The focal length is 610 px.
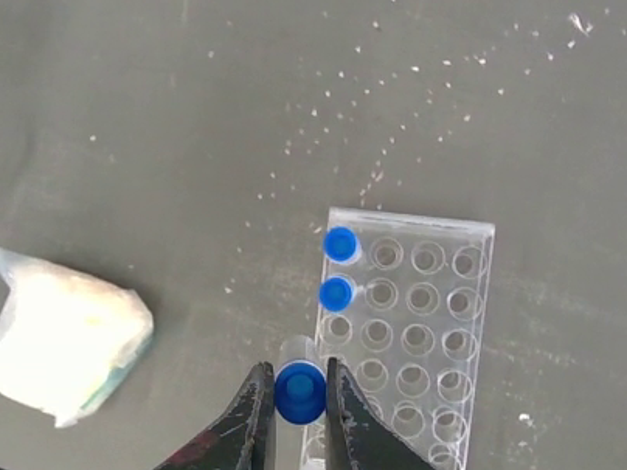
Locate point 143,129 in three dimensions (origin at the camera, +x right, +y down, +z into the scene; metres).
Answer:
(-0.091, -0.056, 0.334)

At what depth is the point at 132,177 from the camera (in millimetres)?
332

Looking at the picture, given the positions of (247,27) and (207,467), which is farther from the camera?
(247,27)

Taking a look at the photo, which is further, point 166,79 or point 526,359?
point 166,79

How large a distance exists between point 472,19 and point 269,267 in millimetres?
162

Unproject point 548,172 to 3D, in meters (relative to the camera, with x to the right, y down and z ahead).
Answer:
(0.117, -0.030, 0.304)

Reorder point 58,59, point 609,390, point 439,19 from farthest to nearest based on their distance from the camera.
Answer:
point 58,59 > point 439,19 > point 609,390

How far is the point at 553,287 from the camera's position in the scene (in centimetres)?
30.0

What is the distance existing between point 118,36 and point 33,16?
2.03 inches

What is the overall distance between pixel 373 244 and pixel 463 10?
12.6 centimetres

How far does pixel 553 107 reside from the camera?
30.6 centimetres

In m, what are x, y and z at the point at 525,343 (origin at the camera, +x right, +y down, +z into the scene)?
(0.106, 0.054, 0.299)

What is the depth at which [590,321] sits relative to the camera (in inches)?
11.65

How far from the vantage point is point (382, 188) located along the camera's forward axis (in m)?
0.314

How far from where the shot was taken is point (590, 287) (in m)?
0.297

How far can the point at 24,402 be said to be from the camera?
302mm

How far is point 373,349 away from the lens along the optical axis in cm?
30.8

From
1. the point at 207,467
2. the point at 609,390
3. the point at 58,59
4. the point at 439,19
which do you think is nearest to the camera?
the point at 207,467

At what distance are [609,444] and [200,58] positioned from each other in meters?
0.288

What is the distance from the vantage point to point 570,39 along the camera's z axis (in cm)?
30.8

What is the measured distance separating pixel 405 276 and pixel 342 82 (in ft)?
0.344

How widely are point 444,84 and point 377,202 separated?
0.223 ft

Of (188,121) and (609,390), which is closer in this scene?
(609,390)
